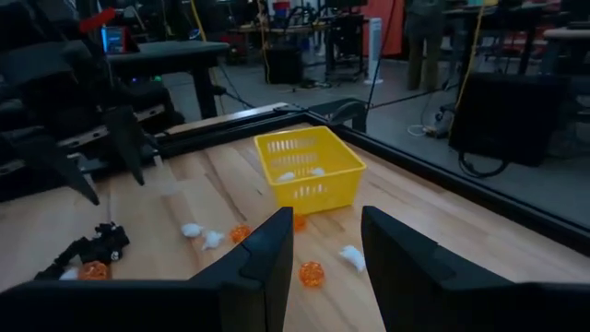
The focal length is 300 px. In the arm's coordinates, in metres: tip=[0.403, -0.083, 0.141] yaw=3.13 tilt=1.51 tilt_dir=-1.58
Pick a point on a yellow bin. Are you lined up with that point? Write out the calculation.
Yellow bin: pixel (309, 166)
Going straight down, the gripper lands: below the picture
Gap right in the picture ~ -0.004 m
Gap up in the picture ~ 0.331 m
Picture right, in the arm's axes = (cos(yaw), sin(yaw)) = (cos(3.13), sin(3.13)) = (-1.000, 0.012)
Picture up, in the arm's axes = (-sin(yaw), cos(yaw)) = (-0.012, -1.000)
Move = gap right * picture right + gap up * picture up = -0.004 * (-1.000, 0.012) + 0.331 * (-0.012, -1.000) = (0.000, -0.331) m
Goal = tip + move = (0.403, -0.083) + (0.000, -0.331) = (0.403, -0.414) m
Distance to move = sqrt(0.000**2 + (-0.331)**2) = 0.331 m
Lined up (within 0.02 m)? 0.331 >= 0.02, so no
